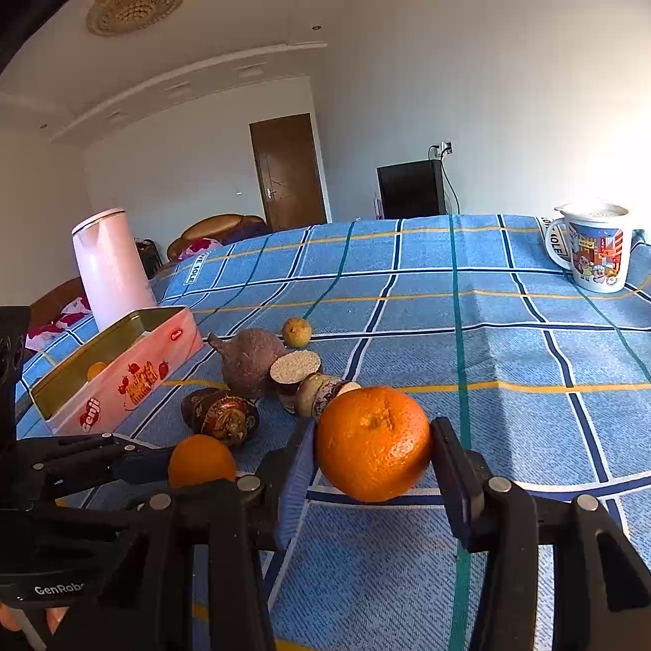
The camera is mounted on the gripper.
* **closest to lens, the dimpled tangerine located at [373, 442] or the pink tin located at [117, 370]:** dimpled tangerine
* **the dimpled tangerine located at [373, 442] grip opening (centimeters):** 4.1
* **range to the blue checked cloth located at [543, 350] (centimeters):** 20.7
